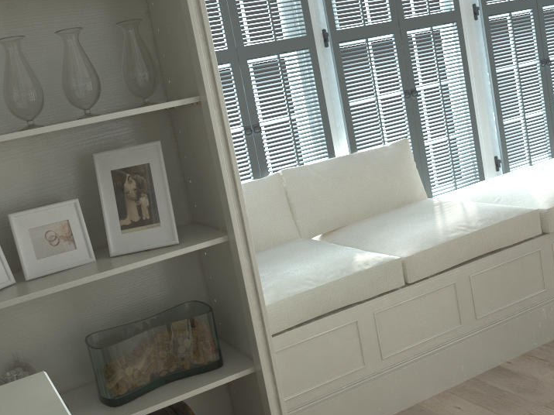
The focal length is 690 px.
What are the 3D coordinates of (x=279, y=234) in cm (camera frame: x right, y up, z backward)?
(1, -13, -319)

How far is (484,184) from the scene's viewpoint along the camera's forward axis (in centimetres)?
369

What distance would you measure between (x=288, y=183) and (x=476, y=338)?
1.08m

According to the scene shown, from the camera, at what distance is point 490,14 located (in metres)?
3.90

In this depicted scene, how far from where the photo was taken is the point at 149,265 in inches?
87.8

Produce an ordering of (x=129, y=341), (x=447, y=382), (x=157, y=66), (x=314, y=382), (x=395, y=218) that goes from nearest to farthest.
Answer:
(x=129, y=341) → (x=157, y=66) → (x=314, y=382) → (x=447, y=382) → (x=395, y=218)

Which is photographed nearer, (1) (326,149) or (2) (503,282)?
(2) (503,282)

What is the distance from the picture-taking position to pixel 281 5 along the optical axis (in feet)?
11.0

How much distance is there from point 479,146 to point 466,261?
1154 mm

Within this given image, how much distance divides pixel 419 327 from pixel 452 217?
0.55m

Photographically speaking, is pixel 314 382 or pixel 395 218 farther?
pixel 395 218

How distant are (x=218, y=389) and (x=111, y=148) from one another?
35.7 inches

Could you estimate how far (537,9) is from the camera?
4064 mm

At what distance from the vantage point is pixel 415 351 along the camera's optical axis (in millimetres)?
2843

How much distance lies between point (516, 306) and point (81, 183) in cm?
200

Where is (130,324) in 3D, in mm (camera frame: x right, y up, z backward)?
(-448, -356, -2093)

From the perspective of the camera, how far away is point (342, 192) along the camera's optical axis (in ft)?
11.0

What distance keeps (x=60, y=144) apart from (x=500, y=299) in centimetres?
199

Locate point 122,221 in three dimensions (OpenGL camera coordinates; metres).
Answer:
(-0.45, -0.04, -1.99)

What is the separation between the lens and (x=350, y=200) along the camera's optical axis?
3352 mm

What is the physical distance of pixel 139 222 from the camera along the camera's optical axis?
1.99 metres

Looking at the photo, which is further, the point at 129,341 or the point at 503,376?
the point at 503,376

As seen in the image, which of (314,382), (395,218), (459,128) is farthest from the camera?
(459,128)
